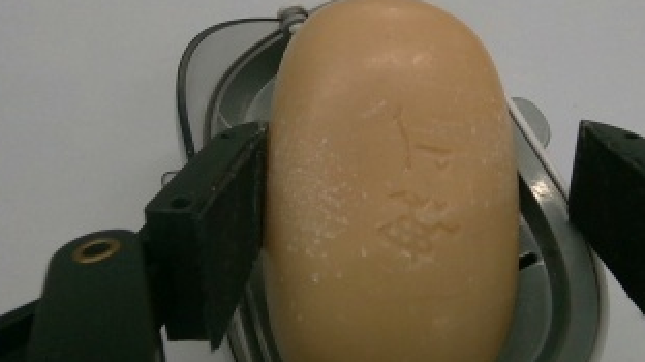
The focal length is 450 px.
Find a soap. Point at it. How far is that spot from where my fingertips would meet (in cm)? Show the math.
Where the fingertips would meet: pixel (412, 154), depth ≈ 11.4 cm
Soap: pixel (393, 212), depth ≈ 8.0 cm
Ahead = object depth - fingertip depth = 8.0 - 11.4 = -3.4 cm
Right of the fingertips ≈ -0.6 cm
Down from the fingertips ≈ 0.8 cm
Total distance = √(ahead² + right² + down²) = √((-3.4)² + (-0.6)² + 0.8²) = 3.5 cm
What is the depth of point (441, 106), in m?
0.09
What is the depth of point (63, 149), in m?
0.16
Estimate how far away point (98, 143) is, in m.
0.17
